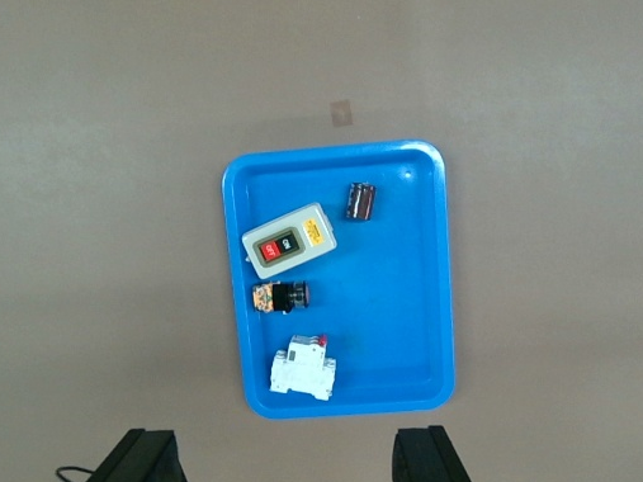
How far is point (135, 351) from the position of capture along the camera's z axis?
25.26 inches

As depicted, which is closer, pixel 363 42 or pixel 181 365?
pixel 363 42

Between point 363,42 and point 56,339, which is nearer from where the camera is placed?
point 363,42

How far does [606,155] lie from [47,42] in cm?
69.3

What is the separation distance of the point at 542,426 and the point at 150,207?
22.96 inches

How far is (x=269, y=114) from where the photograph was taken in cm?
60.7

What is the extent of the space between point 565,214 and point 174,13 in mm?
533

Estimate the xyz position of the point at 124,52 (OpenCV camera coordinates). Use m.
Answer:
(-0.239, -0.228, 0.605)

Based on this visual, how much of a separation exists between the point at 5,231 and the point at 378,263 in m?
0.48

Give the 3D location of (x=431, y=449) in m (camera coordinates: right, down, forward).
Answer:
(0.045, 0.086, 0.197)

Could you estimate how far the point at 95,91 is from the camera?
2.004 feet

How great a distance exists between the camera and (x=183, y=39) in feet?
1.97

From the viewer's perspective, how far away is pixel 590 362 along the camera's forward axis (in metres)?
0.62

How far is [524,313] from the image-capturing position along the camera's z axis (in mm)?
620

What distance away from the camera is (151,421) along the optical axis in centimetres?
65.0

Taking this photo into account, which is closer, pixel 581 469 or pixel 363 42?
pixel 363 42

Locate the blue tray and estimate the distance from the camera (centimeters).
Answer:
[415, 341], 62.8 centimeters

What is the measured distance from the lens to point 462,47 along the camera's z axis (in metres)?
0.59
